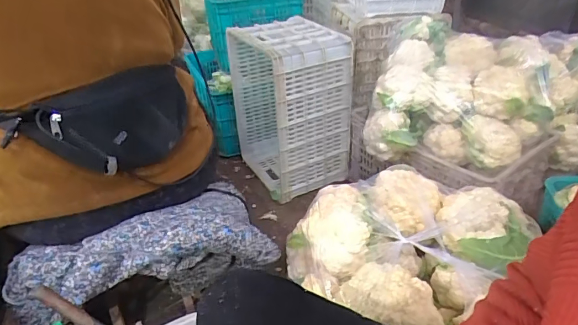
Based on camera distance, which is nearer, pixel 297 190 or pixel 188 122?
pixel 188 122

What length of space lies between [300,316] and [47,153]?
46.8 centimetres

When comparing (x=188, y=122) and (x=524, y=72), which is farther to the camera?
(x=524, y=72)

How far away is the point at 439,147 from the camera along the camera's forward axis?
1165mm

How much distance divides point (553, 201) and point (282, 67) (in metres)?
0.716

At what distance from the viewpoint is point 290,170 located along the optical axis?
4.367ft

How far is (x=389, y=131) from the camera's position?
3.469 ft

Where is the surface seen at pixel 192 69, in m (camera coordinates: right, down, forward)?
(-0.397, -0.384, 1.733)

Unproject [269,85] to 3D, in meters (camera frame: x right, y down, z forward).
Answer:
(-0.068, -0.274, 1.493)

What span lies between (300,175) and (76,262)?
2.565ft

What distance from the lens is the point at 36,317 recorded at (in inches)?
27.05

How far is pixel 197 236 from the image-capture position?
2.320ft

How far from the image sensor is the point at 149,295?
1.041 metres

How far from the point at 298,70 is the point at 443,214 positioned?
561mm

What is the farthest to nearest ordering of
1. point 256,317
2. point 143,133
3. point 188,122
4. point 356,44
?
point 356,44 → point 188,122 → point 143,133 → point 256,317

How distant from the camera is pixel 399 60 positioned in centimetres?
118.5

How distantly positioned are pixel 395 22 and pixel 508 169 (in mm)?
578

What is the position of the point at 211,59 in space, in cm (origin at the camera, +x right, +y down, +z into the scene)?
(-38.2, -50.9, 207.4)

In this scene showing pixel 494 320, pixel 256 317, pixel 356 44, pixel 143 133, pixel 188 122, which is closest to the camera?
pixel 494 320

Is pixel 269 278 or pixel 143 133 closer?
pixel 269 278

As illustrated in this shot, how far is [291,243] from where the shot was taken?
0.888 m

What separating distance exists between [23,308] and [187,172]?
347mm

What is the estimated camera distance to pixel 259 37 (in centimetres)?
128.7
